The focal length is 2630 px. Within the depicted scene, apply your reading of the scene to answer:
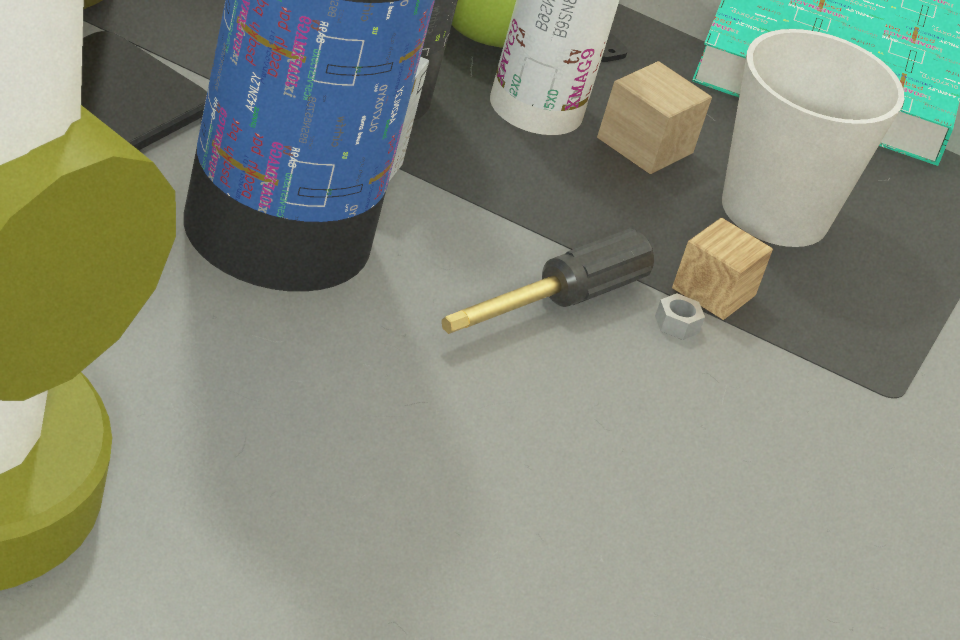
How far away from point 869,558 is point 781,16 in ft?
1.308

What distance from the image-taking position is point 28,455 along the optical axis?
1009 millimetres

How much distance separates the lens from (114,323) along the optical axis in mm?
965

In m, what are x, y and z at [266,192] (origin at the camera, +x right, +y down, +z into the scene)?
(-0.093, -0.056, 1.150)

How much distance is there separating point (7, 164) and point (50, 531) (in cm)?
16.5

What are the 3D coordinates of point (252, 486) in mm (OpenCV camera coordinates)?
(-93, 68, 1076)

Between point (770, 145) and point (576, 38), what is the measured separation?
0.112 meters

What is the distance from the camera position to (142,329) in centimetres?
113.8

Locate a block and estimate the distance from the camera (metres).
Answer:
[722,268], 1.226 metres

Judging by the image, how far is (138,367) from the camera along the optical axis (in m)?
1.118

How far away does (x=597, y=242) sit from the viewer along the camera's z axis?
1222mm

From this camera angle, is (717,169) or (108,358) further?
(717,169)

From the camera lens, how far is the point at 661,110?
130.2cm

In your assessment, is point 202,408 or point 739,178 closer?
point 202,408

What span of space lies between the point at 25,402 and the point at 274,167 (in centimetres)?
20.2

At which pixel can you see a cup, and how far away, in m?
(798, 146), 1.253 m

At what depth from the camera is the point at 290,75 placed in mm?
1112

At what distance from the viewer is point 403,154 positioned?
1.270m

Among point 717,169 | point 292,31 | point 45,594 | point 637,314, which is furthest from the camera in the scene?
point 717,169
